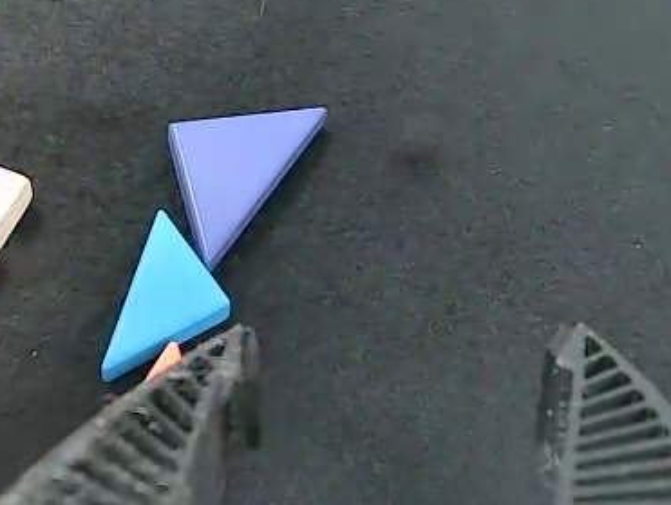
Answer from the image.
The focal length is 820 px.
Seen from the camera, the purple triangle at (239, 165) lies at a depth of 21.8 centimetres.
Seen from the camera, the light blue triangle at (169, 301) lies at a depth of 19.3 centimetres.
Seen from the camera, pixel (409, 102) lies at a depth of 25.1 centimetres.
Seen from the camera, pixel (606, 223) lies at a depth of 24.0 centimetres.
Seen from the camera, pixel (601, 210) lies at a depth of 24.2 centimetres.
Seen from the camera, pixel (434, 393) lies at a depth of 20.2 centimetres.
